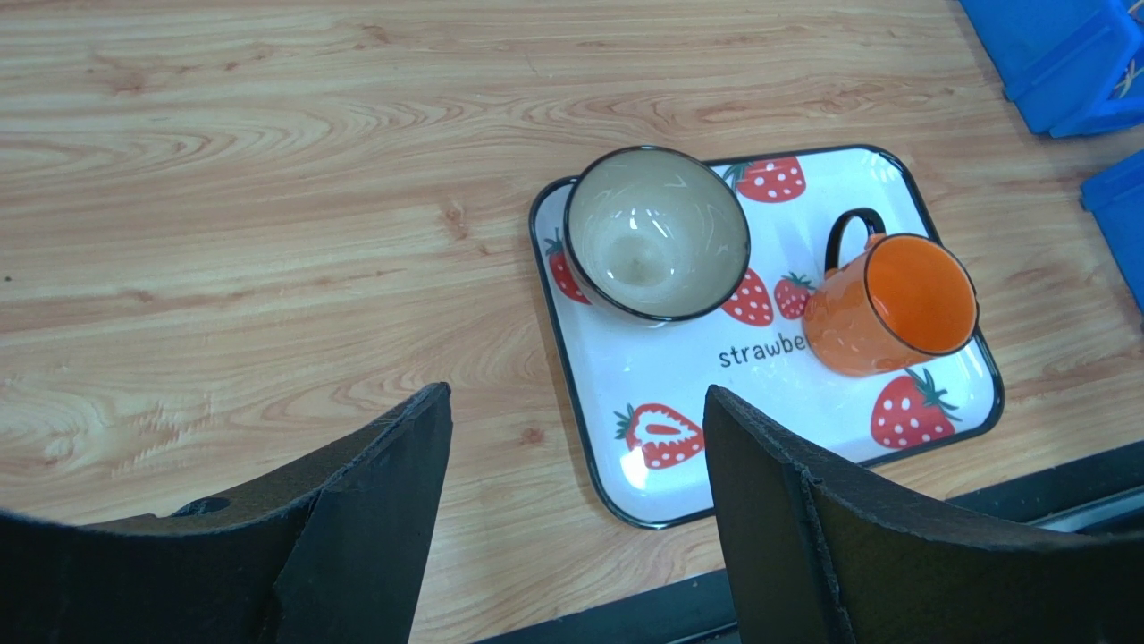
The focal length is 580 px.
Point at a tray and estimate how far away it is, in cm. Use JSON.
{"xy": [594, 454], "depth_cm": 39.1}
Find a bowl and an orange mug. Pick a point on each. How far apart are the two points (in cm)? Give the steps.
Bowl: pixel (655, 234), depth ~ 44.5 cm
Orange mug: pixel (900, 301), depth ~ 44.5 cm
Offset in the image plane ~ 19.6 cm
Depth offset = 44.5 - 44.5 = 0.0 cm
Distance = sqrt(offset in the image plane**2 + depth offset**2) = sqrt(19.6**2 + 0.0**2) = 19.6 cm
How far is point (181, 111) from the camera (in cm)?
42.1
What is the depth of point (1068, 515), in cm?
46.4
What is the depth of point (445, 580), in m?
0.361
